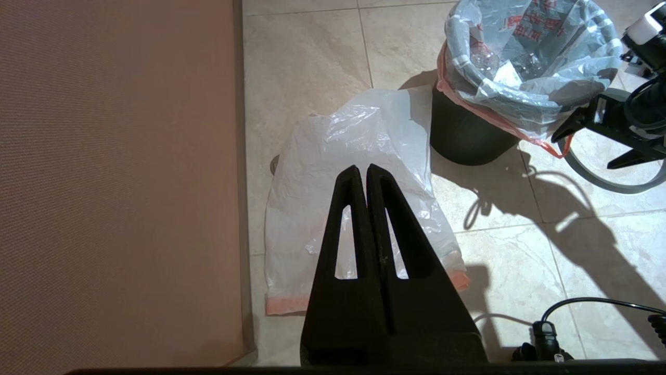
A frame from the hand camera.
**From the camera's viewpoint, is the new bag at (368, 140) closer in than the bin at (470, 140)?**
Yes.

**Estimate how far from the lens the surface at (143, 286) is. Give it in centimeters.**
Around 29.5 centimeters.

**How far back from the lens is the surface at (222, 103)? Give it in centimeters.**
Around 58.7 centimeters.

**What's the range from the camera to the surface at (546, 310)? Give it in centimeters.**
Around 62.1 centimeters.

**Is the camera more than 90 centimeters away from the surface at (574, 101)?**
No.

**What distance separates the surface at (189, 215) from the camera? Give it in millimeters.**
Around 391 millimeters.

